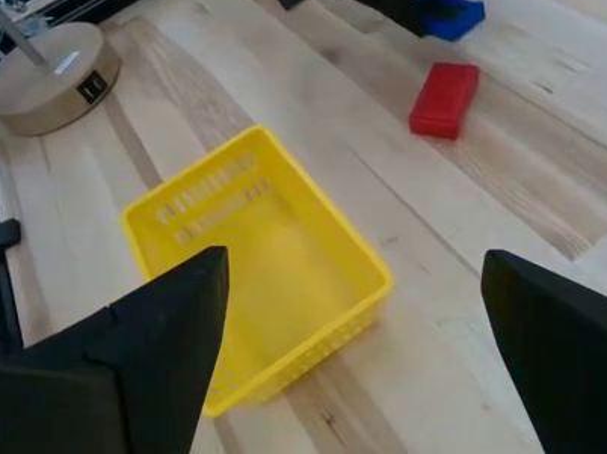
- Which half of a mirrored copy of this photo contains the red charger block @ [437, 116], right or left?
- left
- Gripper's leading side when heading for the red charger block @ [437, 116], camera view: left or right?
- right
